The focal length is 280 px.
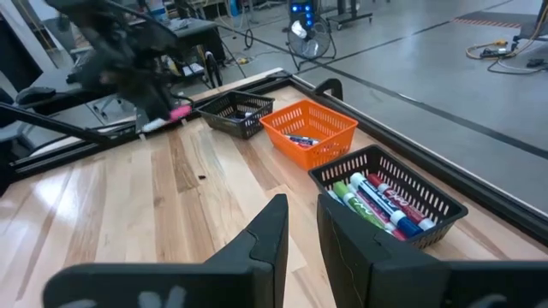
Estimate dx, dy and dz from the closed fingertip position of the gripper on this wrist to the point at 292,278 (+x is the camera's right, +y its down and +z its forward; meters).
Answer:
(0.010, 0.120, 0.202)

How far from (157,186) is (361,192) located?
0.359m

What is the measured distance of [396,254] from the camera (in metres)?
0.061

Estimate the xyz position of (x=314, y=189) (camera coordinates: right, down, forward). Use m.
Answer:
(0.062, 0.052, 0.424)

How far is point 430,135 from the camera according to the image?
1.906 m

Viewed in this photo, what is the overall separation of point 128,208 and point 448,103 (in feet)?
7.952

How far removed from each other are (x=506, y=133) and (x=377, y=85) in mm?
1182

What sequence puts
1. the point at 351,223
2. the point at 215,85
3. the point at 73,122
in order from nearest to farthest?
the point at 351,223
the point at 73,122
the point at 215,85

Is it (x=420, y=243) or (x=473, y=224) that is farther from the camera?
(x=473, y=224)

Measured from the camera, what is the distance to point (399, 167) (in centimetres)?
36.1

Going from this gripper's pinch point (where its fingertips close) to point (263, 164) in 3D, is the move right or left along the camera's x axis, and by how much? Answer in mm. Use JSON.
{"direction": "left", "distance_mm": 30}

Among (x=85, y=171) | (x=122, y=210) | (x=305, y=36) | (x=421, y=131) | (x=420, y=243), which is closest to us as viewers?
(x=420, y=243)

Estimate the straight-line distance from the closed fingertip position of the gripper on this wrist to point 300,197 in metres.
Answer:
0.311

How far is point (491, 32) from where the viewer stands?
3.282m

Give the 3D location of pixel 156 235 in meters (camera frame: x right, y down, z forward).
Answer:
(-0.174, 0.119, 0.408)

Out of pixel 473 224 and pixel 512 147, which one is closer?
pixel 473 224

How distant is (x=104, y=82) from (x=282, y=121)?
0.994 ft

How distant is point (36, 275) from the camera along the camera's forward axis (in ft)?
1.278

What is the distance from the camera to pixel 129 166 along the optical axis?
1.930ft

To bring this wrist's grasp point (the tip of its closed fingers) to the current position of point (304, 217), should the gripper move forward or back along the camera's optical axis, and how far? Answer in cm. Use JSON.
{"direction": "forward", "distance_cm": 27.2}

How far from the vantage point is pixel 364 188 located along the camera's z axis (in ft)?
1.203

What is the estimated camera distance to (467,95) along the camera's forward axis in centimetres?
224.6

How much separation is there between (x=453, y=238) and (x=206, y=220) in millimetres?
322

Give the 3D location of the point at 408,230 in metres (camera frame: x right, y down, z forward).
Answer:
(0.149, 0.083, 0.305)

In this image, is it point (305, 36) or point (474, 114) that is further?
point (305, 36)

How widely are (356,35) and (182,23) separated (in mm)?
3513

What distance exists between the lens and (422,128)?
6.519 ft
